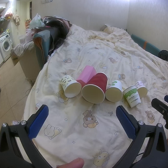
How much distance separates the camera from the white cup near column 114, row 91? Reply in plain English. That's 28.2 centimeters.
In this picture, how far from the camera is the large red ribbed cup near column 95, row 88? Reply in plain English. It's 25.5 centimeters away.
What's nearer the camera in this picture, the small patterned cup near column 70, row 85 or the pink box near column 87, row 73? Reply in plain English. the small patterned cup
How far is the spot at column 40, row 36 beyond the small lilac cup near column 141, row 87 as seen from the camera? Reply in plain English. Approximately 5.2 centimeters.
Is the spot at column 35, row 25 farther from the camera than the spot at column 114, row 132? Yes
